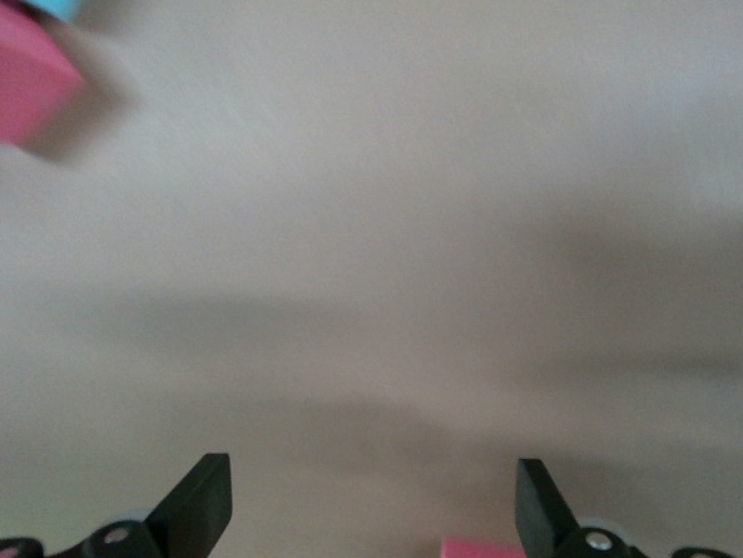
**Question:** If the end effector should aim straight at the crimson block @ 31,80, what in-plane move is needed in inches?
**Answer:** Left: 7.5 inches, up: 6.7 inches.

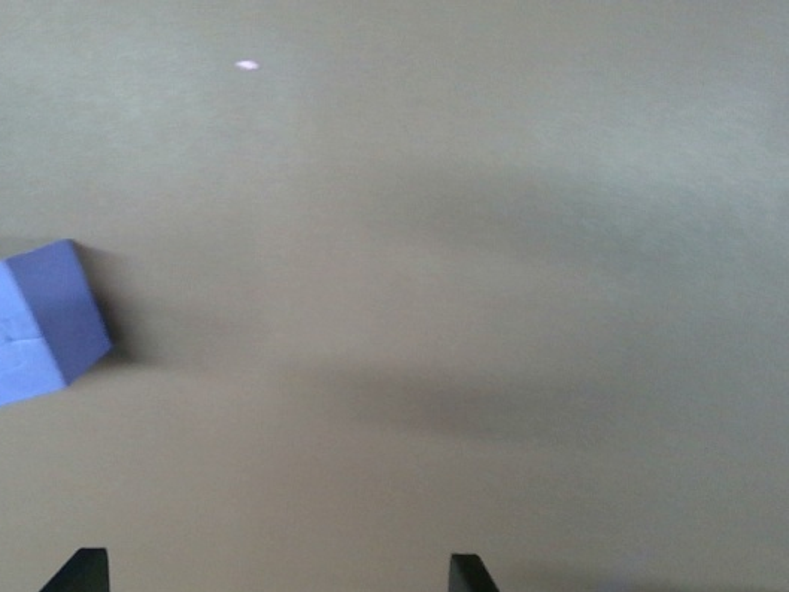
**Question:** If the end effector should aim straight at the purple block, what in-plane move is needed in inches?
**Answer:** Left: 5.1 inches, up: 2.7 inches.

